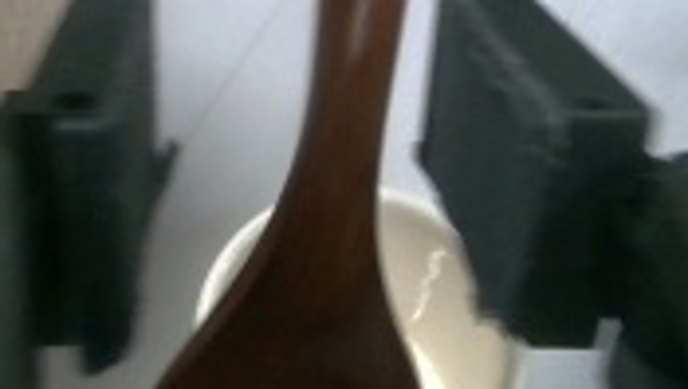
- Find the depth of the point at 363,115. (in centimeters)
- Depth: 9.6cm.
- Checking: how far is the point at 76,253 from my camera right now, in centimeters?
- I'd estimate 8.5cm.
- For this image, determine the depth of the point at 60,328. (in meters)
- Approximately 0.087m.
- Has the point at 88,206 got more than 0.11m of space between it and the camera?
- No
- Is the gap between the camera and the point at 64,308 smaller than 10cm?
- Yes
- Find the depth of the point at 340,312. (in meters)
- 0.103m.
